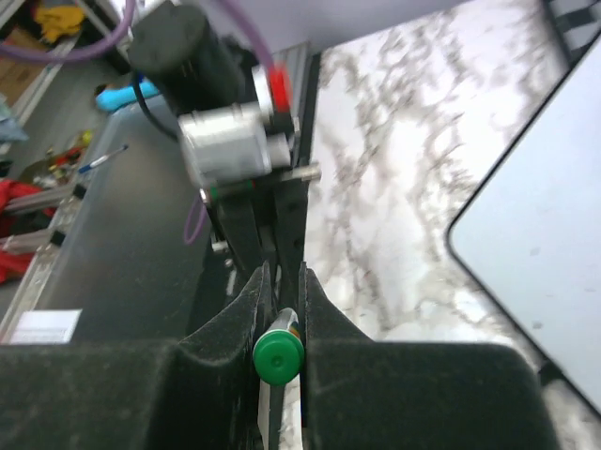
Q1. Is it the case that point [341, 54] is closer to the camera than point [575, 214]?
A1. no

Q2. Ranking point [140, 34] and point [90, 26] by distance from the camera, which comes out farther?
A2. point [90, 26]

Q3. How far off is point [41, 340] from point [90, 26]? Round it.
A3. 211 cm

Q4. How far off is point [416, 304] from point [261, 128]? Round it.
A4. 29 cm

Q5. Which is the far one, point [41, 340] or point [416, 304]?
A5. point [41, 340]

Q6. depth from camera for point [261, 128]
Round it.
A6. 18 cm

